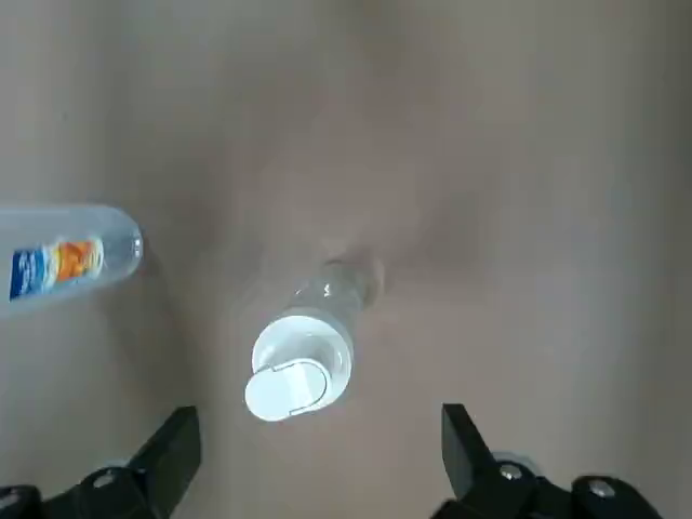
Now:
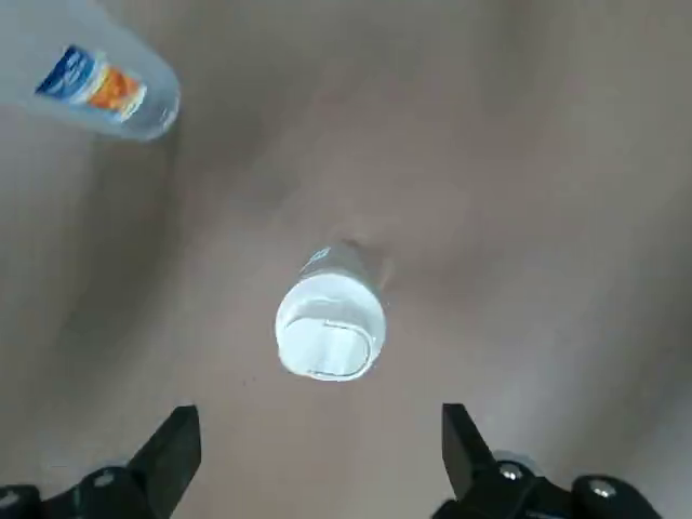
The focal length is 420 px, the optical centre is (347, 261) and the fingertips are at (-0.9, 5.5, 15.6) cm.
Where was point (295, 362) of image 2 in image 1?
[263, 412]
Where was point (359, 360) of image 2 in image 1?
[319, 387]
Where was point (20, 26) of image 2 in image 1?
out of view
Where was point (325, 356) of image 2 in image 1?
[291, 394]
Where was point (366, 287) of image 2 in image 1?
[314, 316]
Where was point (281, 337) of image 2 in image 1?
[247, 396]
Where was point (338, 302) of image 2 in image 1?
[293, 341]
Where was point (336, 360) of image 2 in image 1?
[301, 394]
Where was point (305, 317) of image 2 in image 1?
[258, 371]
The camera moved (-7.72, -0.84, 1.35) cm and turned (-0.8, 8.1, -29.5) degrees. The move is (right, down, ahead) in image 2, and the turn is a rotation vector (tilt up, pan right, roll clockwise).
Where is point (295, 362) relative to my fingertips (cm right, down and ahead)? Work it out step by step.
In image 1: (263, 412)
Lens distortion: small
Without the rotation = (263, 412) rotated by (0.8, -8.1, 29.5) degrees = (136, 334)
Parallax in x = 136 - 295 = -159 px
Pixels from centre = 136 - 347 = -211 px
Depth = (focal length · move right - pixels from centre · move ahead) / parallax = (420 · (-7.72) - (-211) · 1.35) / (-159) = (-3242.4 - (-284.85)) / (-159) = -2957.55 / (-159) = 18.6 cm
Right of the camera = (x - centre x) · depth / focal length = (295 - 347) · 18.6 / 420 = -2.3 cm
Down from the camera = (y - centre y) · depth / focal length = (362 - 261) · 18.6 / 420 = 4.5 cm
Offset = (right, down, depth) - fingertips = (-2.3, 4.5, 18.6) - (-0.9, 5.5, 15.6) = (-1.4, -1.0, 3.0) cm
Between the fingers? no
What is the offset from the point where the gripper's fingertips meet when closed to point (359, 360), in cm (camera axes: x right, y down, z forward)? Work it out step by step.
In image 1: (319, 387)
Lens distortion: small
Without the rotation = (319, 387) rotated by (0.8, -8.1, 29.5) degrees = (202, 338)
Parallax in x = 202 - 359 = -157 px
Pixels from centre = 202 - 347 = -145 px
Depth = (focal length · move right - pixels from centre · move ahead) / parallax = (420 · (-7.72) - (-145) · 1.35) / (-157) = (-3242.4 - (-195.75)) / (-157) = -3046.65 / (-157) = 19.4 cm
Right of the camera = (x - centre x) · depth / focal length = (359 - 347) · 19.4 / 420 = 0.6 cm
Down from the camera = (y - centre y) · depth / focal length = (360 - 261) · 19.4 / 420 = 4.6 cm
Offset = (right, down, depth) - fingertips = (0.6, 4.6, 19.4) - (-0.9, 5.5, 15.6) = (1.5, -0.9, 3.8) cm
Between the fingers? no
